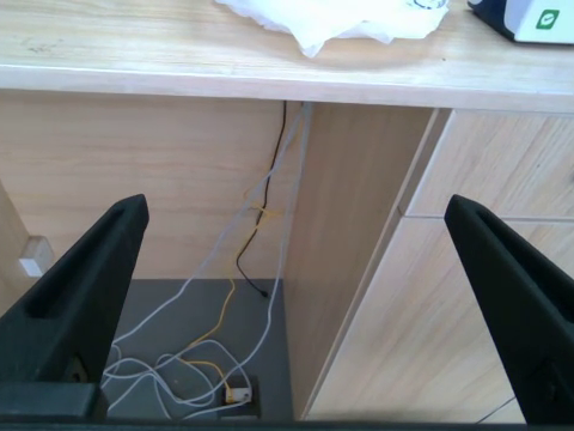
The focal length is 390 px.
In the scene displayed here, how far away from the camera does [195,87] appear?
0.33 meters

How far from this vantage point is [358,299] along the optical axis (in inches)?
21.79

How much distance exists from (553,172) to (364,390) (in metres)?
0.52

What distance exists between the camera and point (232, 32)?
14.87 inches

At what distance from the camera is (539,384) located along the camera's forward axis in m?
0.09

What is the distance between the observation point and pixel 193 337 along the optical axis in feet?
3.57

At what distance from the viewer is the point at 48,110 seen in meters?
0.78

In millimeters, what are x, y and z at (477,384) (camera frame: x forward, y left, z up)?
(773, -367, -328)

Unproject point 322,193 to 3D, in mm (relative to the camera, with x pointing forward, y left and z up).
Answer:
(741, -63, 40)

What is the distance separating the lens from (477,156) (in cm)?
39.7

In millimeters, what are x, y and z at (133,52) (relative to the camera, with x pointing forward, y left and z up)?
(341, 135, 143)

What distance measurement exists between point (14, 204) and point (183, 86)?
85.8 cm

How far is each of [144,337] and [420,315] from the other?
0.80 meters

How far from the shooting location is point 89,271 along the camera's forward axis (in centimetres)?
9.2

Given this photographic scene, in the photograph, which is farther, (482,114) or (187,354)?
(187,354)

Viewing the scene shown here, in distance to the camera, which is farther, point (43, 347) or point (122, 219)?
point (122, 219)

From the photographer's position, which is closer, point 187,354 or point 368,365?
point 368,365

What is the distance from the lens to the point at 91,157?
2.847 feet

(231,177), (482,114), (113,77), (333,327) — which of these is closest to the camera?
(113,77)

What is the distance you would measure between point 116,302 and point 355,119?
507 millimetres

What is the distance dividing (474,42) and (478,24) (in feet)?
0.15

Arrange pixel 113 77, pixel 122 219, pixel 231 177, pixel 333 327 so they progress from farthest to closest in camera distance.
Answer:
pixel 231 177, pixel 333 327, pixel 113 77, pixel 122 219

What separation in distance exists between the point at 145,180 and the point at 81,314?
901mm
